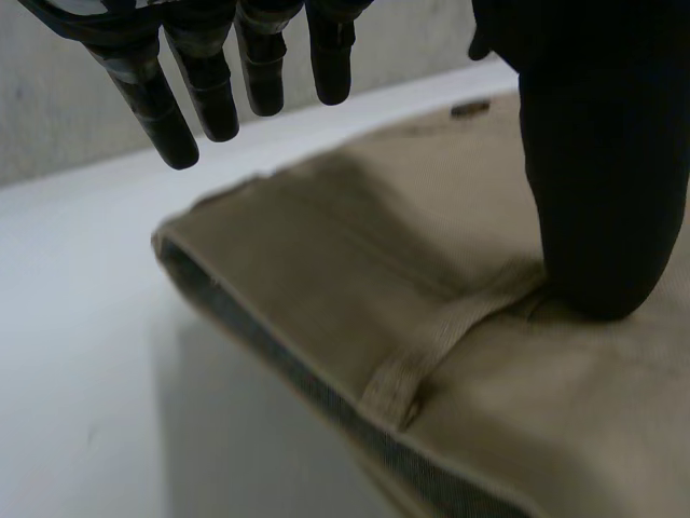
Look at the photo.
Point 90,460 is how far from the camera (inches)? No need to be exact. Answer in JSON.
Answer:
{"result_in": 9}
Farther one, point 176,387 or point 139,185? Answer in JSON.
Answer:
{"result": "point 139,185"}
Does point 113,500 or point 364,21 sit farther from the camera? Answer in JSON.
Answer:
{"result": "point 364,21"}
